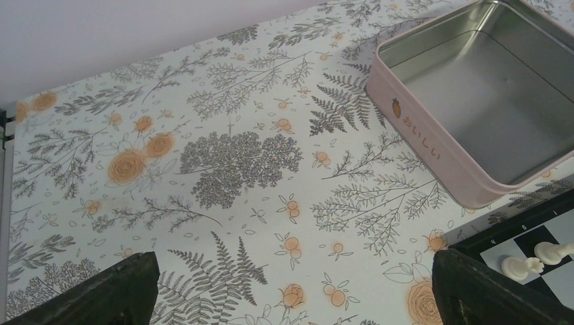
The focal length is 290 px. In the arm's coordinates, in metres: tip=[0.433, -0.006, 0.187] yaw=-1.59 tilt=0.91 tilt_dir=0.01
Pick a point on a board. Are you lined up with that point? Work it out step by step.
Board: at (543, 223)
Spot straight below the gripper: (302, 296)
Gap right in the picture ≈ 0.209 m
Gap up in the picture ≈ 0.054 m
Picture right, in the arm's axes = (cos(yaw), sin(yaw)) = (cos(-1.59), sin(-1.59)) = (-0.019, -1.000)
Picture up, in the arm's axes = (-sin(yaw), cos(yaw)) = (1.000, -0.019)
Move = gap right × picture right + gap up × picture up = 0.209 × (-0.019, -1.000) + 0.054 × (1.000, -0.019) = (0.050, -0.210) m
New position = tip + move = (0.433, -0.006) + (0.050, -0.210) = (0.483, -0.216) m
Length of the move = √(0.050² + (-0.210)²) = 0.216 m
Lined up (within 0.02 m)? 0.216 ≥ 0.02, so no
